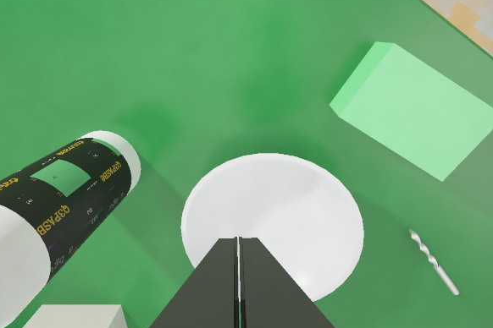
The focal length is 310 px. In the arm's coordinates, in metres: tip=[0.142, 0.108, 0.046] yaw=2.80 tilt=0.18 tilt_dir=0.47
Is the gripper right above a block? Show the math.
Block: at (414, 110)
Spot straight below the gripper: (251, 170)
Offset right in the picture ≈ 0.083 m
Offset up in the picture ≈ 0.044 m
Picture right, in the arm's axes = (cos(yaw), sin(yaw)) = (cos(2.80), sin(2.80)) = (-0.942, 0.335)
Picture up, in the arm's axes = (-sin(yaw), cos(yaw)) = (-0.335, -0.942)
Move = offset right × picture right + offset up × picture up = 0.083 × (-0.942, 0.335) + 0.044 × (-0.335, -0.942) = (-0.093, -0.014) m
Target = tip + move = (0.142, 0.108) + (-0.093, -0.014) = (0.049, 0.094) m
Distance to move = √((-0.093)² + (-0.014)²) = 0.094 m
Lined up (within 0.02 m)? 0.094 ≥ 0.02, so no
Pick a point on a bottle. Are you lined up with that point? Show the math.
Bottle: at (39, 223)
Spot straight below the gripper: (251, 170)
Offset right in the picture ≈ -0.082 m
Offset up in the picture ≈ 0.011 m (as if seen from straight overhead; perspective puts the point's pixel below the landing spot)
Picture right, in the arm's axes = (cos(yaw), sin(yaw)) = (cos(2.80), sin(2.80)) = (-0.942, 0.335)
Picture up, in the arm's axes = (-sin(yaw), cos(yaw)) = (-0.335, -0.942)
Move = offset right × picture right + offset up × picture up = -0.082 × (-0.942, 0.335) + 0.011 × (-0.335, -0.942) = (0.074, -0.038) m
Target = tip + move = (0.142, 0.108) + (0.074, -0.038) = (0.216, 0.070) m
Distance to move = √(0.074² + (-0.038)²) = 0.083 m
Lined up (within 0.02 m)? 0.083 ≥ 0.02, so no
